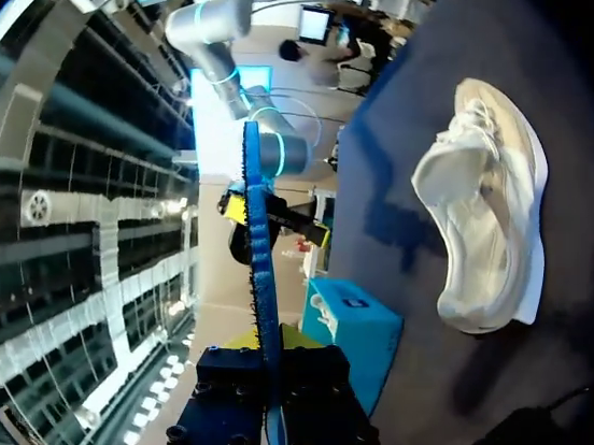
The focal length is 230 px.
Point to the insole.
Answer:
(254, 157)

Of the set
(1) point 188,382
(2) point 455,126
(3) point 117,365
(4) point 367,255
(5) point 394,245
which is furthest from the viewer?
(3) point 117,365

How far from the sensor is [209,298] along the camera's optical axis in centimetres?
256.8

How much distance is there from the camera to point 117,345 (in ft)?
11.51

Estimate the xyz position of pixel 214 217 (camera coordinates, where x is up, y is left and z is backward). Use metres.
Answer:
(0.060, 0.903, -2.396)

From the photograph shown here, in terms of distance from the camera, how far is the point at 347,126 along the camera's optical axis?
0.93 meters

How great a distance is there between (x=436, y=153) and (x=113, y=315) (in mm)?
5813

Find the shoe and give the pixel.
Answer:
(489, 221)

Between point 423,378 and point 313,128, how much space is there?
7.252ft

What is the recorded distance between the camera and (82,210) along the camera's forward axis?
292.7 centimetres

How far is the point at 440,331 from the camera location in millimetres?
268

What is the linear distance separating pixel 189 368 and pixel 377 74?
3.47 metres

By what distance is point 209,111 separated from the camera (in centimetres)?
162.1

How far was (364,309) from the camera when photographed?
1.424 feet

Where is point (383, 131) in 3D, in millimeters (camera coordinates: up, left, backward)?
(251, -241, -560)

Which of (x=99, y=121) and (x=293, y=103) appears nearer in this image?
(x=293, y=103)

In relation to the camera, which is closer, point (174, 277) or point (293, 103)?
point (293, 103)

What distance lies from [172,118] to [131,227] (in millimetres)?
3301

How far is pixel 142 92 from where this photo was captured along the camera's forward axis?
159.84 inches
